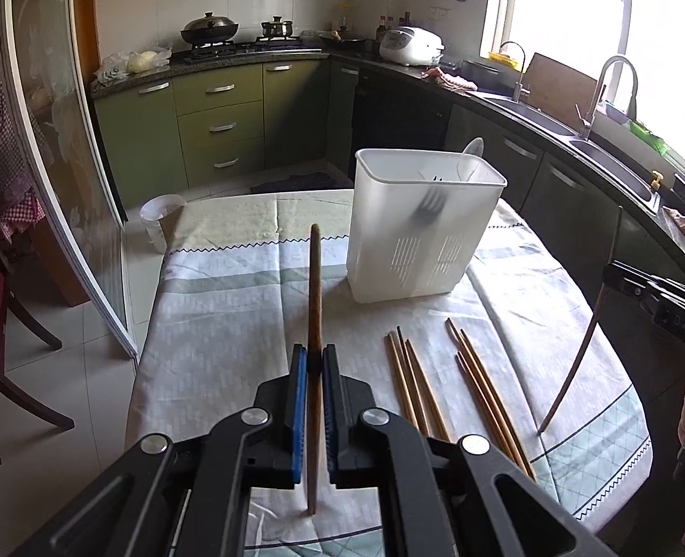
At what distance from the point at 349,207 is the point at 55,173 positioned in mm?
801

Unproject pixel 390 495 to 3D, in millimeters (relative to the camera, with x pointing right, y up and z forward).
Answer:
(10, -42, 52)

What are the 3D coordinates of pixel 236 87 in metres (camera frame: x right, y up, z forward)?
(-0.508, 0.957, 1.336)

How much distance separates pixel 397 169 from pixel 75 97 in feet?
4.459

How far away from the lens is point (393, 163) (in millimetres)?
291

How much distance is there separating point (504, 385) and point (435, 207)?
199 millimetres

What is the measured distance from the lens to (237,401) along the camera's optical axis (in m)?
0.259

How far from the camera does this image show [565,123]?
1009 mm

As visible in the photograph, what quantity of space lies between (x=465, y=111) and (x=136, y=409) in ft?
3.934

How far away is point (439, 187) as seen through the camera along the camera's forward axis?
25.2 centimetres

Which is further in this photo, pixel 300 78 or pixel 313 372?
pixel 300 78

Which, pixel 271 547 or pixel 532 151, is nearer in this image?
pixel 271 547

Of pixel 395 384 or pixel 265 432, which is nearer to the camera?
pixel 265 432

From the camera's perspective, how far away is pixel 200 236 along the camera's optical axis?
0.405 meters

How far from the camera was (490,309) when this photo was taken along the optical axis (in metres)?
0.367

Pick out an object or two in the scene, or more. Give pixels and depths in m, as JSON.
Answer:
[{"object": "pale cloth-covered table", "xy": [222, 310], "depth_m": 0.328}, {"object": "white slotted plastic utensil holder", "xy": [419, 232], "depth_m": 0.287}]

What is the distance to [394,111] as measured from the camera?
4.142ft

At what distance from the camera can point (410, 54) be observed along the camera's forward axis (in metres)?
1.237
